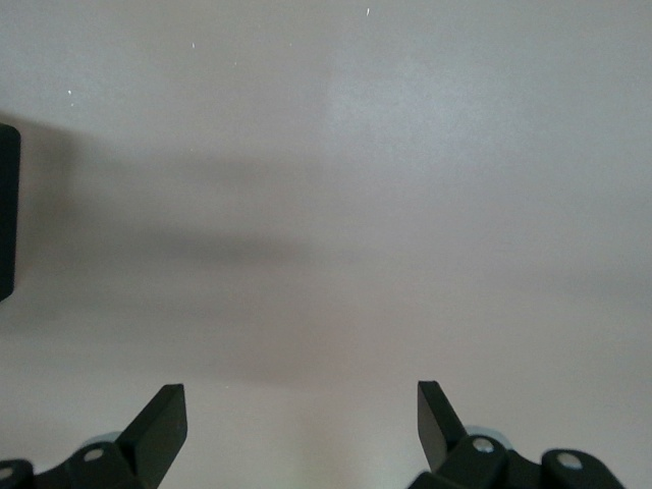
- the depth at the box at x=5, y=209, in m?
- About 0.465 metres.
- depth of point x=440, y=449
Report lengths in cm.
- About 11.9 centimetres.
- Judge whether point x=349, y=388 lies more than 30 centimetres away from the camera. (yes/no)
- Yes.
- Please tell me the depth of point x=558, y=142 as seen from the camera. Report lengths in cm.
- About 46.8 centimetres.
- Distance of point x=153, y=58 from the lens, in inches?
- About 17.5 inches.
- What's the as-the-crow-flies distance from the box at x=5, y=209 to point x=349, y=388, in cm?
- About 49.0 centimetres.
